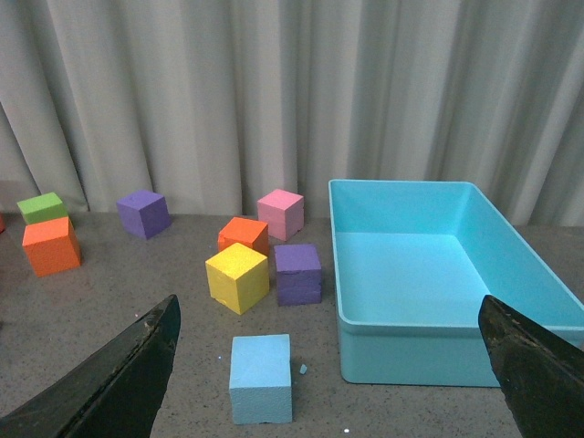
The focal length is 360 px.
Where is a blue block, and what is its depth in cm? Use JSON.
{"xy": [260, 380], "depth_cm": 33.2}
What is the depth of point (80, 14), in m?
0.521
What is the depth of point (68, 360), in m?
0.418
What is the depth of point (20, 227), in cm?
67.3
